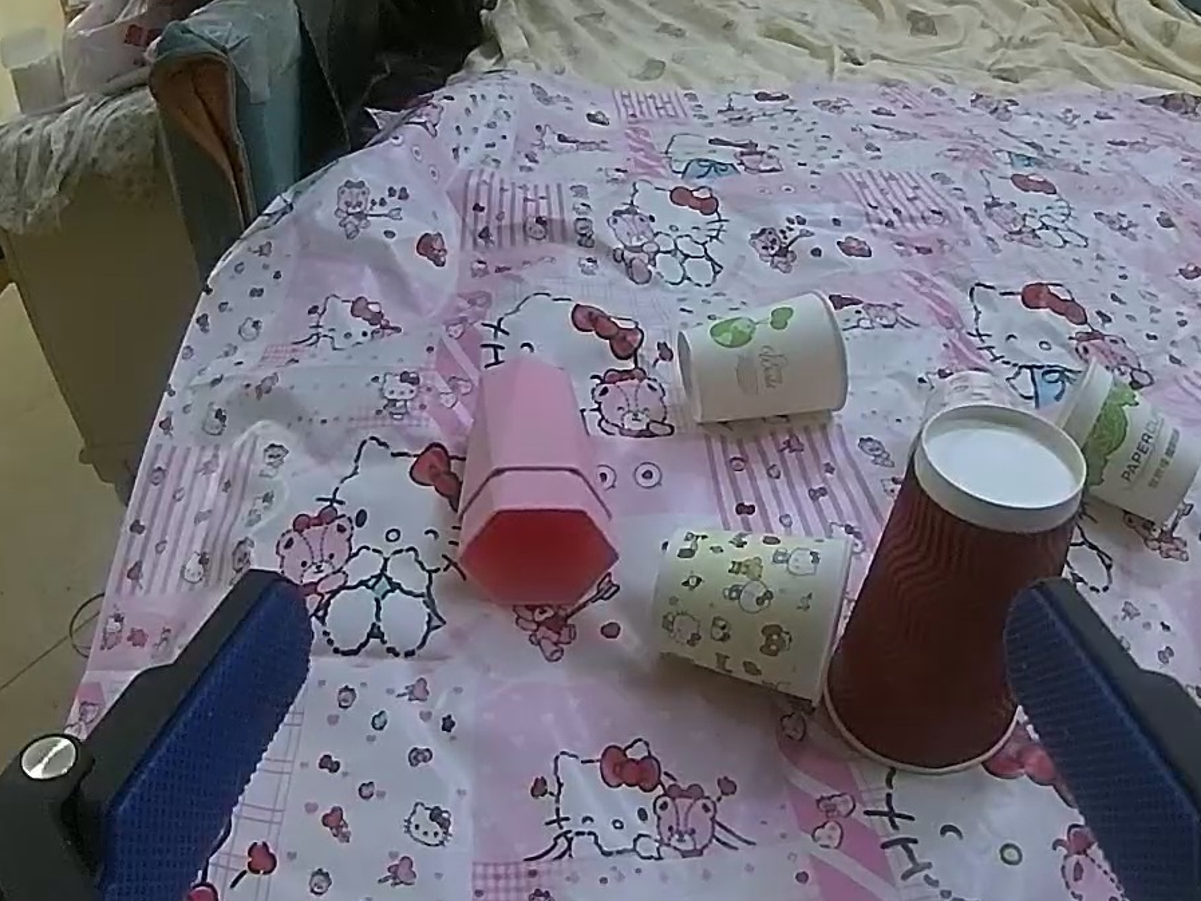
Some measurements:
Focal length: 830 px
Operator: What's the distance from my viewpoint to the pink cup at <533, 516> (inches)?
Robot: Roughly 12.8 inches from the viewpoint.
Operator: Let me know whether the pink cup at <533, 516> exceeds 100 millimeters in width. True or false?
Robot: False.
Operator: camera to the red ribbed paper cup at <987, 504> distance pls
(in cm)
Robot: 23.4 centimeters or so.
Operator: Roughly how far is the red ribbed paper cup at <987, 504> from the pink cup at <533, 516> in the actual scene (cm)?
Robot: Close to 17.7 centimeters.
